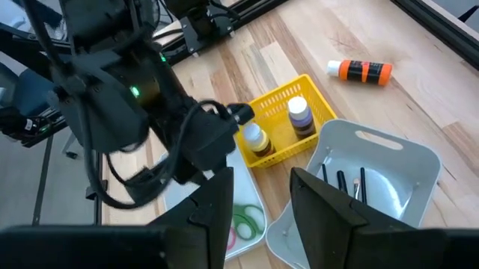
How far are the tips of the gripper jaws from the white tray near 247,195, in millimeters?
approx. 314 mm
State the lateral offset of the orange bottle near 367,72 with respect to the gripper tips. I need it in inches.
7.9 in right
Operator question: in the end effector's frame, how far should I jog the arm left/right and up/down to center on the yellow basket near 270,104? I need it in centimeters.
4.4 cm right, then 4.6 cm down
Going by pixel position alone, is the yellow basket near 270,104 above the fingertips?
yes
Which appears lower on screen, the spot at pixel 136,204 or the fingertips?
the spot at pixel 136,204
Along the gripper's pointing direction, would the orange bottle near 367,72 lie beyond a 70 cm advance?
no
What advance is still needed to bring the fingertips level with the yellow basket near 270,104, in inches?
approx. 13.2 in
